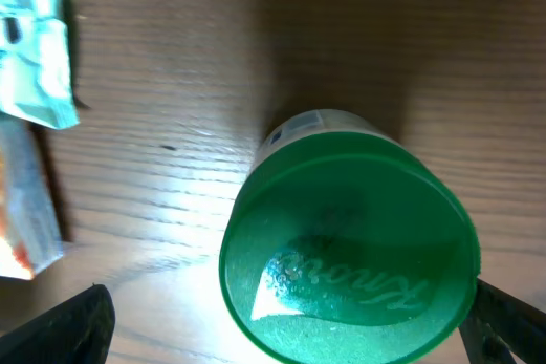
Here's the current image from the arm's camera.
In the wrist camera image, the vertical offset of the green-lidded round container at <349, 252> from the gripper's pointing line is 1 in up.
